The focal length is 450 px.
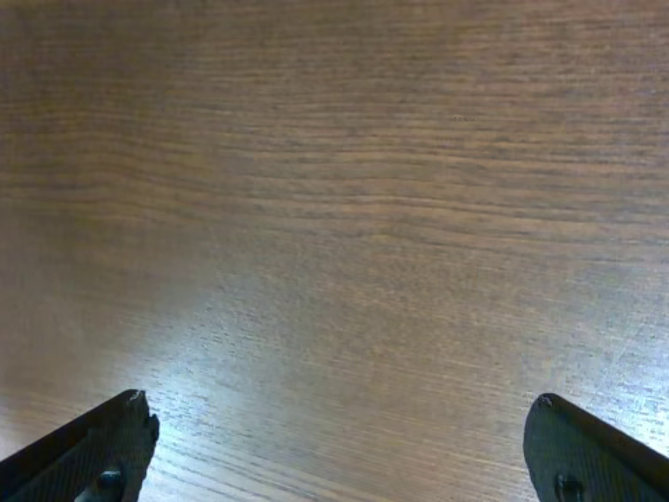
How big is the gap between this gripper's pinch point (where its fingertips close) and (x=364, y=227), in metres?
0.109

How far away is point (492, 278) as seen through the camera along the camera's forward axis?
0.180 meters

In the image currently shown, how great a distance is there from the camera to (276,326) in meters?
0.223

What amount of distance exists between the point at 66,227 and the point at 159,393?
109 millimetres

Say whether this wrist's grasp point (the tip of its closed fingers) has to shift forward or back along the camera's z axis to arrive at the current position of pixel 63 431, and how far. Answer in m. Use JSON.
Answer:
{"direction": "back", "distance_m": 0.022}

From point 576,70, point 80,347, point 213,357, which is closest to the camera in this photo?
point 576,70

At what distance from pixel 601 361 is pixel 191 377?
0.201 metres

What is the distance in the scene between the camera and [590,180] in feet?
0.522

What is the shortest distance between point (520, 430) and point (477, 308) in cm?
5.7

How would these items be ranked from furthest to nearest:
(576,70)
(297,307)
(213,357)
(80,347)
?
1. (80,347)
2. (213,357)
3. (297,307)
4. (576,70)

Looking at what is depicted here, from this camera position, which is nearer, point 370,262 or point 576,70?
point 576,70

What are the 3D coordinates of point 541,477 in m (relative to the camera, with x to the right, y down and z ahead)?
(0.041, 0.045, 0.088)

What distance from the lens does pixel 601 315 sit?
0.169m

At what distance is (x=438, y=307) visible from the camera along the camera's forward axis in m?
0.191

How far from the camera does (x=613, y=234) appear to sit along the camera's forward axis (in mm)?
161

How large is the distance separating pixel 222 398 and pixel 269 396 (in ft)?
0.101

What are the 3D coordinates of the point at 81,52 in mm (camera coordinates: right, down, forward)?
(-124, -97, 220)

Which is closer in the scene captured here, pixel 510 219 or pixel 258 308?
pixel 510 219

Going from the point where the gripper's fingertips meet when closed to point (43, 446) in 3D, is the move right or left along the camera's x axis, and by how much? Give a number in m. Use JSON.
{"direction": "left", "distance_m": 0.044}

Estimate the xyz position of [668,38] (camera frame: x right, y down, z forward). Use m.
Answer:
(0.106, -0.068, 0.141)

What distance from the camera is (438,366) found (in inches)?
7.80

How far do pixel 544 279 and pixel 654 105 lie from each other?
6.9cm

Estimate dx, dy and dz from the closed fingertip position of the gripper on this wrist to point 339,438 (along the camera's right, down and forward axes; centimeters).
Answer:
(0.2, 6.0, 13.2)

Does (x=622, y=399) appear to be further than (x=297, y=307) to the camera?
No

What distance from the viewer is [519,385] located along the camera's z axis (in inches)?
7.38

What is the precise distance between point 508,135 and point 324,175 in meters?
0.075

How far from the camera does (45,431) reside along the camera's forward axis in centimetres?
31.6
